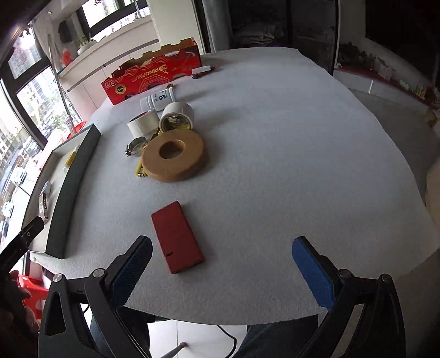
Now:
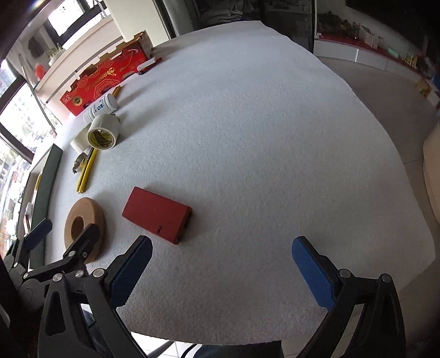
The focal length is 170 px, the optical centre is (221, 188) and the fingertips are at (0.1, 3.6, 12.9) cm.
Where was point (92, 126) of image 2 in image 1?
[172, 110]
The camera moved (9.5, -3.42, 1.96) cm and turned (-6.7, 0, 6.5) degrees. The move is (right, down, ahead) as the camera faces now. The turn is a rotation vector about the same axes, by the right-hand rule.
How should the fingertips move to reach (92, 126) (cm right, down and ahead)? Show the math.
In image 1: (172, 110)
Lens distortion: too large to triangulate
Depth ≈ 16.9 cm
Right of the camera ≈ -17.5 cm
Down from the camera ≈ -8.4 cm
From the fingertips = (right, down, depth) − fingertips = (-17.5, -8.4, 16.9) − (0.1, 3.6, 12.9) = (-17.6, -12.0, 4.0) cm
Between the fingers? no
